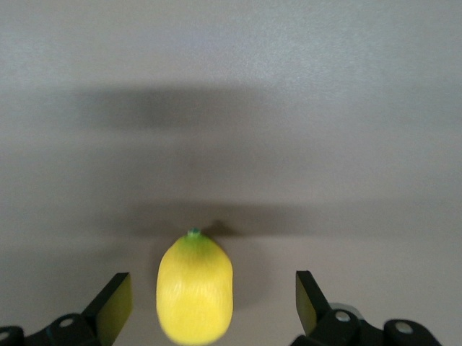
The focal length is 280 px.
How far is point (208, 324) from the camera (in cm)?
20.0
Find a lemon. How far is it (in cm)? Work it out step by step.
Position in the image: (195, 277)
Edge pixels: (157, 286), (232, 286)
Apparent size = 232 - 157 = 75 px
True size ≈ 5.5 cm
Distance = focal length · true size / apparent size = 280 · 5.5 / 75 = 20.5 cm
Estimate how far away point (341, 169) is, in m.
0.211
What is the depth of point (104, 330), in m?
0.117
